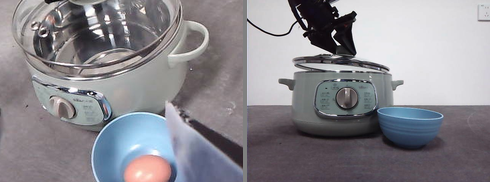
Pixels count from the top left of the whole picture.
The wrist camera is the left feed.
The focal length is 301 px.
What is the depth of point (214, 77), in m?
0.481
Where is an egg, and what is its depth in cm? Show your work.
Location: (146, 174)
Endpoints: (124, 174), (170, 174)
Span in pixels = 170 - 124 = 46 px
Physical span: about 5.6 cm
Distance from the camera = focal length * physical span / span in pixels = 301 * 5.6 / 46 = 36.6 cm
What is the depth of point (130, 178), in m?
0.366
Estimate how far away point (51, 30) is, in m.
0.478
